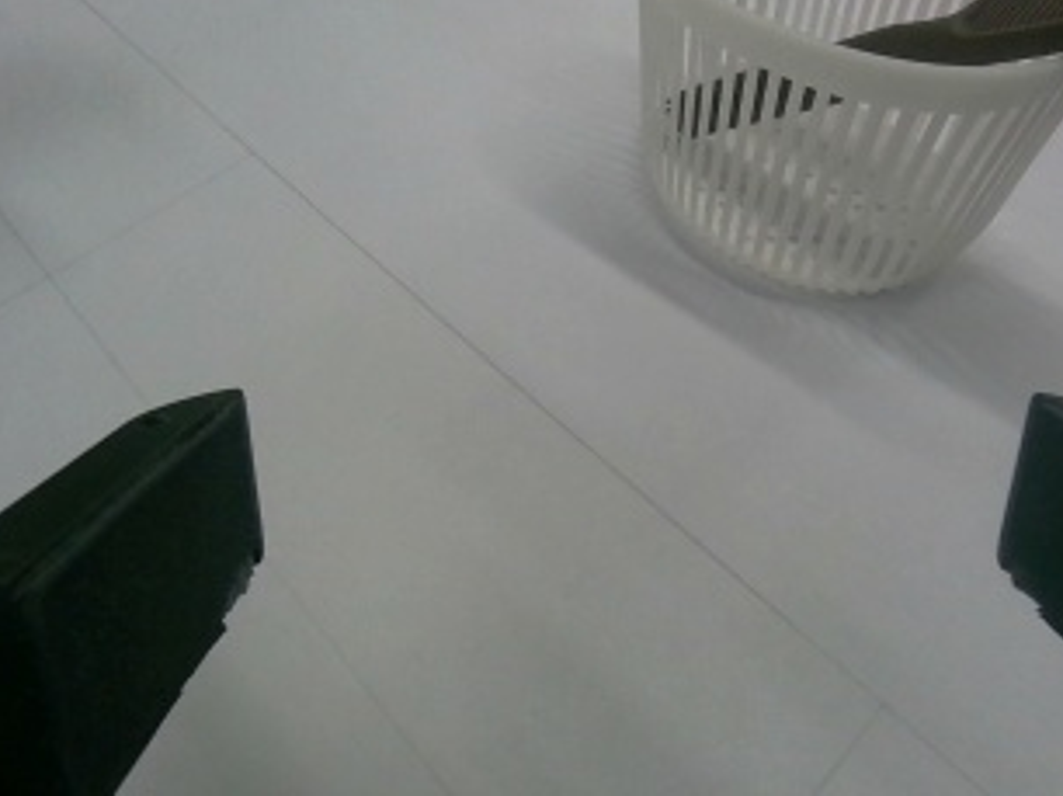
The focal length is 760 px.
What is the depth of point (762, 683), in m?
0.20
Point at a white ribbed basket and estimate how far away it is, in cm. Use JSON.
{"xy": [831, 196], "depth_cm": 22.1}
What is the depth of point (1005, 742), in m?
0.18
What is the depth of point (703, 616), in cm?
20.5
